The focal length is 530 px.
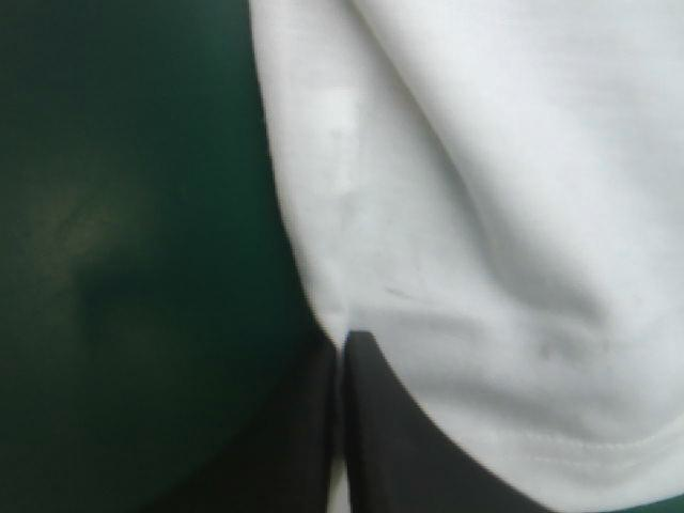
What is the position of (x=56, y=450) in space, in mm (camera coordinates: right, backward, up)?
(-62, -118, -49)

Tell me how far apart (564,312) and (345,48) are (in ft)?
0.243

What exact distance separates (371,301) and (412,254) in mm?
13

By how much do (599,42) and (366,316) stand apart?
7.5 cm

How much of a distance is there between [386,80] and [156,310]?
0.216 feet

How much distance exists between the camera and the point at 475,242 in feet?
0.374

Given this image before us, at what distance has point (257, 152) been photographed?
10.2cm

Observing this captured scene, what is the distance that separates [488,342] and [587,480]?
0.046m

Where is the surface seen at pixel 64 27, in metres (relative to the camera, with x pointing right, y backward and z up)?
(-0.047, -0.092, 0.035)

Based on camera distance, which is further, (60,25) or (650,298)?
(650,298)

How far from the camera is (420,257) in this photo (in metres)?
0.113

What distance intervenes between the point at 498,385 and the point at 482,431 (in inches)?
0.53

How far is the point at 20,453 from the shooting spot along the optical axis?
116 mm

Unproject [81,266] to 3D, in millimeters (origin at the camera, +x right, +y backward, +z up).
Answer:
(-50, -104, -7)

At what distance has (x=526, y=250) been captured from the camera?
0.370 ft

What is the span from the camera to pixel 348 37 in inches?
4.01

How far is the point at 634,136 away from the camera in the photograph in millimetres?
115

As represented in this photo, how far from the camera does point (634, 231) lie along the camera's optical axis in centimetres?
12.0

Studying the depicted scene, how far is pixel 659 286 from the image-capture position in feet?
0.402
